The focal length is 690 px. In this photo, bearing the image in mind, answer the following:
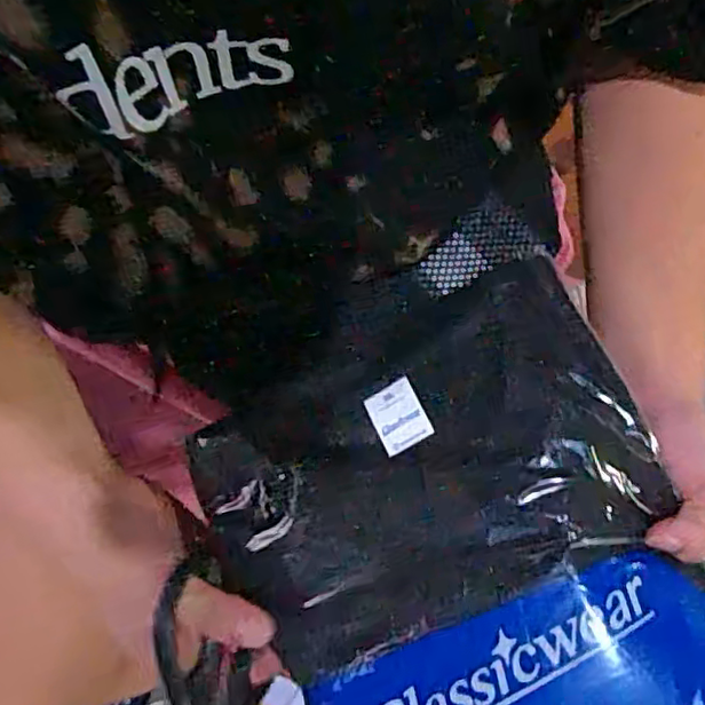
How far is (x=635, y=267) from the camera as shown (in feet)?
1.11

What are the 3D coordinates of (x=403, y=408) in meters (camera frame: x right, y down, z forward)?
(0.027, 0.029, 0.340)

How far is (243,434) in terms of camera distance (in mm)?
359

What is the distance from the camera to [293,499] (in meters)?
0.34

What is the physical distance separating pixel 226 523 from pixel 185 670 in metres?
0.07

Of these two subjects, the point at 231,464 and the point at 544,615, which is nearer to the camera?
the point at 544,615

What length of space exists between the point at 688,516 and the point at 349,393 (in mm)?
174

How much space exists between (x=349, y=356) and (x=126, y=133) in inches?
5.51

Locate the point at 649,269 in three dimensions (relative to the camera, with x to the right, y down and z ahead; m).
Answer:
(0.151, -0.041, 0.334)

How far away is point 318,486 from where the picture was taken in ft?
1.12

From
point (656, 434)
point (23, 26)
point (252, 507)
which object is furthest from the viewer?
point (252, 507)

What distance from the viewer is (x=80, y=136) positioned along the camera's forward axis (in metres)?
0.31

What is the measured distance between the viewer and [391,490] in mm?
333

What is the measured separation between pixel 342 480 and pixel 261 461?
0.04 metres

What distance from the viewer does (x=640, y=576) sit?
0.29 m

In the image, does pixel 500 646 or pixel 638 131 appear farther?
pixel 638 131

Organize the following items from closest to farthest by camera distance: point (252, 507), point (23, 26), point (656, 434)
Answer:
point (23, 26) → point (656, 434) → point (252, 507)

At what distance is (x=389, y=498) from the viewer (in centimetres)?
33.2

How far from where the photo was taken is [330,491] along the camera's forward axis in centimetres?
33.9

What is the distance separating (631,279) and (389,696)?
0.767ft

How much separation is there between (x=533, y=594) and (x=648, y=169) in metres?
0.21

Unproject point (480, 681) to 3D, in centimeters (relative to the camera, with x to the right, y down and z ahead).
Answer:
(5.6, 14.6, 28.8)
